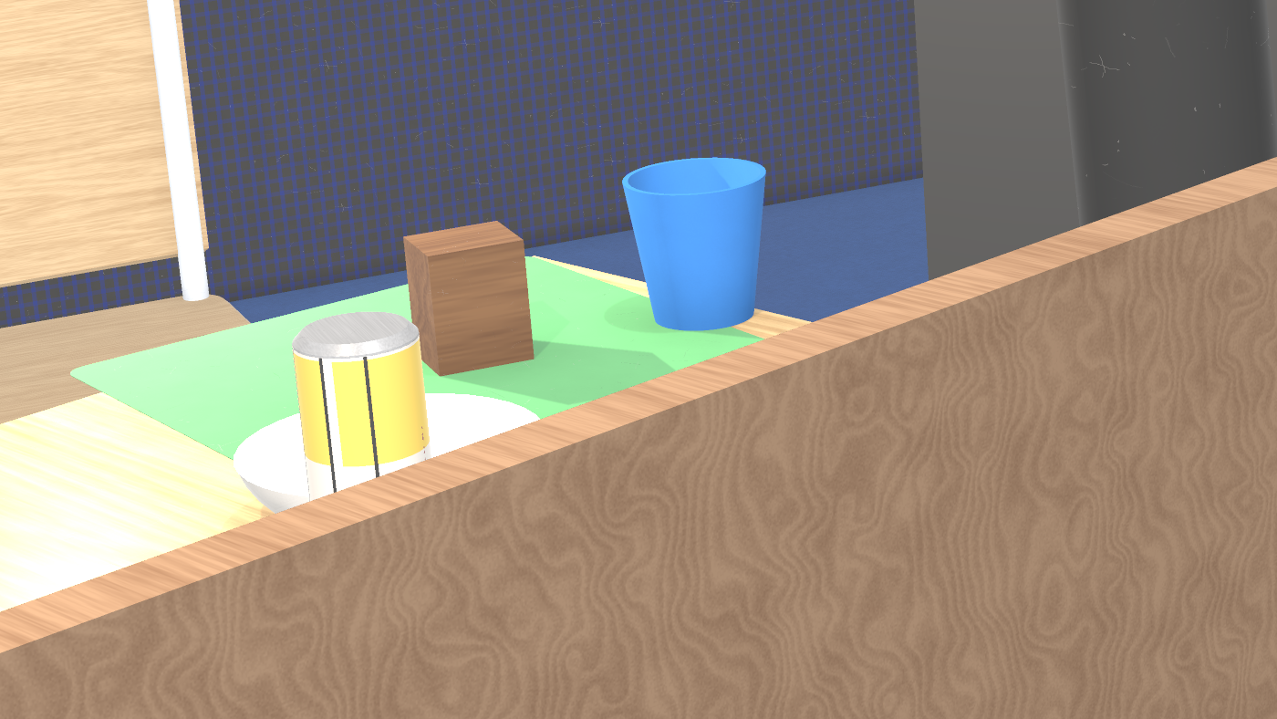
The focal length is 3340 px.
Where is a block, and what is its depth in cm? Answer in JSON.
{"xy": [469, 297], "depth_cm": 175.3}
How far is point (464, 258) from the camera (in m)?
1.746
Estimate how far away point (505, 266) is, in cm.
175.5
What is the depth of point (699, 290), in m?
1.790
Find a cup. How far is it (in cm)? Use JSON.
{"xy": [698, 239], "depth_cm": 177.6}
